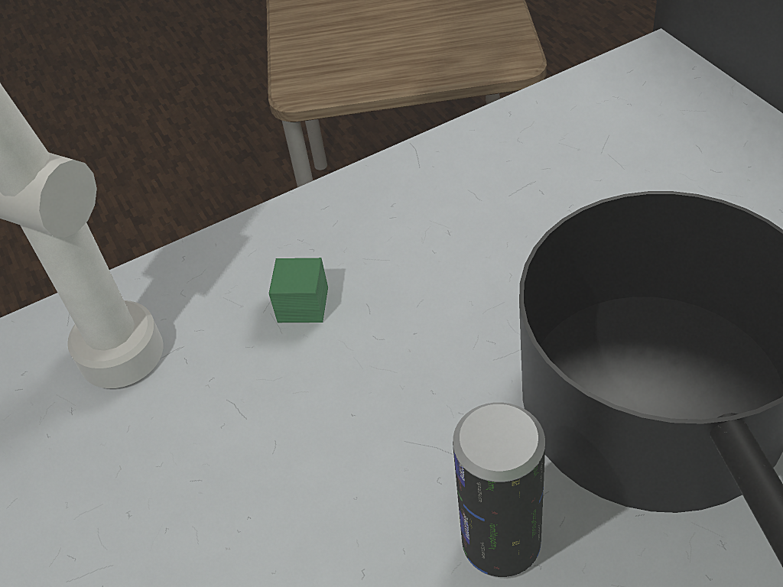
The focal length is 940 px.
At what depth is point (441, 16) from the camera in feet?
5.17

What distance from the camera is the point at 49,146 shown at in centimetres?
220.1

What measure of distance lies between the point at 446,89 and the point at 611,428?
3.133 ft

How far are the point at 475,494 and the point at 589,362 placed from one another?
21.7 cm

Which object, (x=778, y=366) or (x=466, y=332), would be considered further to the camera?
(x=466, y=332)

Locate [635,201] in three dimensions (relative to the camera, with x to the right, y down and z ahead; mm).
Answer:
(178, -67, 689)

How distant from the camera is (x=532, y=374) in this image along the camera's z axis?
63.5 centimetres

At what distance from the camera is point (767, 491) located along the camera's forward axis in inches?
20.21

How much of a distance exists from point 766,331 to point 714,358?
0.04m

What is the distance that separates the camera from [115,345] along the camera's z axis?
2.435ft

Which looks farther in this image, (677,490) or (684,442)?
(677,490)

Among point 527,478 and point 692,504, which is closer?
point 527,478

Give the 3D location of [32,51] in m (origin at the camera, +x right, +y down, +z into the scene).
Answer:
(-0.940, -0.634, 2.473)

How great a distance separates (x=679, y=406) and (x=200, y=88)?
1829 millimetres

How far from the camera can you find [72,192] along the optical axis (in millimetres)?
633

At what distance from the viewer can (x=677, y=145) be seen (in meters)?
0.89

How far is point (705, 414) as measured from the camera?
68.7cm
